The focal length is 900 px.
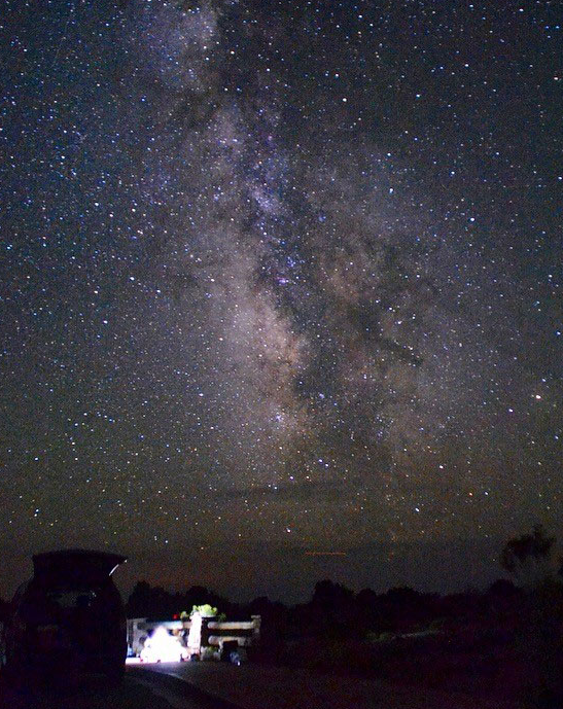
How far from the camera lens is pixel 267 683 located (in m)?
12.9

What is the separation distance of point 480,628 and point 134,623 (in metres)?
8.30

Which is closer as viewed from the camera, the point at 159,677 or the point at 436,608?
the point at 159,677

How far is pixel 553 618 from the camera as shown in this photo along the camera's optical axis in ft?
37.1

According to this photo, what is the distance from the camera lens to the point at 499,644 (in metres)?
18.4

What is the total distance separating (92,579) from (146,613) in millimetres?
29417

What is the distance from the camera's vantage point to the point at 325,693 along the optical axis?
447 inches

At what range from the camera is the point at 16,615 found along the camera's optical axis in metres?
13.0

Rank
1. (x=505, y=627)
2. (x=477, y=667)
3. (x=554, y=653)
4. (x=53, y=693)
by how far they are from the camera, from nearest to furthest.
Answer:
(x=554, y=653)
(x=53, y=693)
(x=477, y=667)
(x=505, y=627)

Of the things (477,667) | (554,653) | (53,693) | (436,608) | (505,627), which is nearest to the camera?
(554,653)

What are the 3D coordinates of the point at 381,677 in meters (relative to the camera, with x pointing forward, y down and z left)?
(15.64, 5.58, -1.72)

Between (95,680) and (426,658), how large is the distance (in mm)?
6382

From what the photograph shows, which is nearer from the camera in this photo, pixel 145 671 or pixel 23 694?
pixel 23 694

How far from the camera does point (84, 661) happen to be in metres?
12.8

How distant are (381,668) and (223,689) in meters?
5.61

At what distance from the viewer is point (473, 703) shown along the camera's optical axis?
33.3 ft

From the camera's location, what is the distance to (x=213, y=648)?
2116cm

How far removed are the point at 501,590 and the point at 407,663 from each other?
1859 cm

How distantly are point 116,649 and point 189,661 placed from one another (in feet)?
26.0

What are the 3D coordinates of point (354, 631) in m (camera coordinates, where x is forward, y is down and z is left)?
(26.82, 8.20, -2.16)

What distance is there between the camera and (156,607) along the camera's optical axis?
52.6 meters

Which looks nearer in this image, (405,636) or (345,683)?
(345,683)

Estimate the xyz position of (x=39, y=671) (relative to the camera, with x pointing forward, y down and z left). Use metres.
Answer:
(12.64, 4.41, 3.37)
